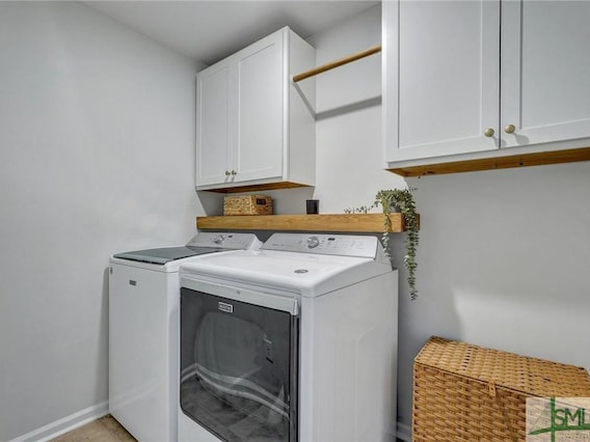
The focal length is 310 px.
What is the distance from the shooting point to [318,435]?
111cm

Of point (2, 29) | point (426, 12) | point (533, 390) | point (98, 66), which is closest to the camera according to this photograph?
point (533, 390)

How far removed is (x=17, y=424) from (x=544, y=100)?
2.79 meters

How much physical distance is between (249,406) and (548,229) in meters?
1.48

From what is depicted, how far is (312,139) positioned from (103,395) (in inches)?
82.6

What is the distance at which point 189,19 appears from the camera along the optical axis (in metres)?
1.95

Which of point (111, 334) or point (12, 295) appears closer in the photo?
point (12, 295)

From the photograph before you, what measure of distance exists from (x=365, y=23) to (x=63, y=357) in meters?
2.63

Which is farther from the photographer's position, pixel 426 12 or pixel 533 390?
pixel 426 12

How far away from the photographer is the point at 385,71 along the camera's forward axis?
1401mm

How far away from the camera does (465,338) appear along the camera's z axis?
5.07 ft

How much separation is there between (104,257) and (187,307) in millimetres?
831

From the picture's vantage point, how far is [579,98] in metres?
1.00

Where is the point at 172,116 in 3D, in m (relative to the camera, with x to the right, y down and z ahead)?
(-0.90, -0.77, 2.31)

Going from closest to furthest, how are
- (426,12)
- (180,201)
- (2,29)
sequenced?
(426,12), (2,29), (180,201)

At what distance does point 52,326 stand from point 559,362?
2.53m

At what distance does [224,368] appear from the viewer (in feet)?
4.53

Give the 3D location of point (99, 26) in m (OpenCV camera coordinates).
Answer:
(-1.19, -1.19, 1.91)

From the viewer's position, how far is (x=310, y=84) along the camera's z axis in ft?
6.68

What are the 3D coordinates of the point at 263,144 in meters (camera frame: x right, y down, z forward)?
(-0.20, -0.49, 1.98)

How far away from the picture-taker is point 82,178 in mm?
1858

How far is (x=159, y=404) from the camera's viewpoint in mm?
1585

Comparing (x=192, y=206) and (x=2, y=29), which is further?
(x=192, y=206)
